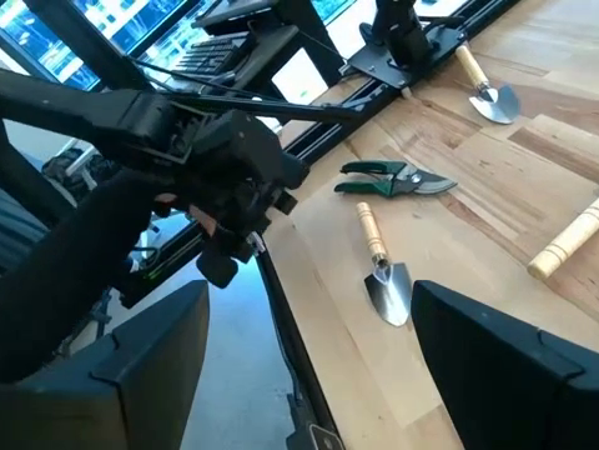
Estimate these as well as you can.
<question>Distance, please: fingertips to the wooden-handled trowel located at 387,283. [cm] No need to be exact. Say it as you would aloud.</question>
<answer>thirty-four centimetres</answer>
